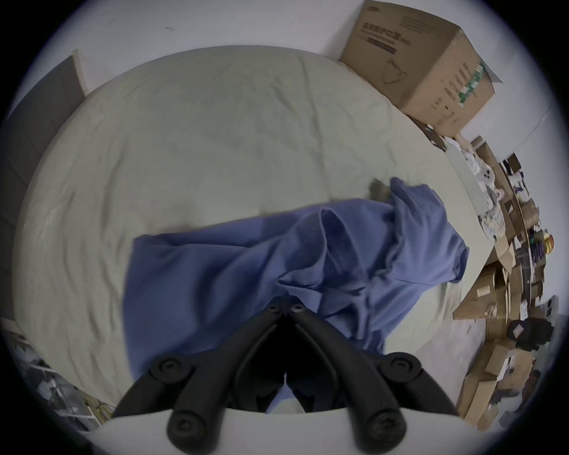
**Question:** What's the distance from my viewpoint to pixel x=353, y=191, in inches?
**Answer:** 7.5 inches.

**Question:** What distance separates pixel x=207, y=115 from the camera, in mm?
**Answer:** 196 millimeters.

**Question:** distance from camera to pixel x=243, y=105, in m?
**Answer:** 0.218 meters.

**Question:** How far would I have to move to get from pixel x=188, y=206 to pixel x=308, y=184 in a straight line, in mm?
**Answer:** 125 millimeters.

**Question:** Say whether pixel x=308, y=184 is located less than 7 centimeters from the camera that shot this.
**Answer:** No.

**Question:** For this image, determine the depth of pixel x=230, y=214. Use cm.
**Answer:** 14.9 centimeters.

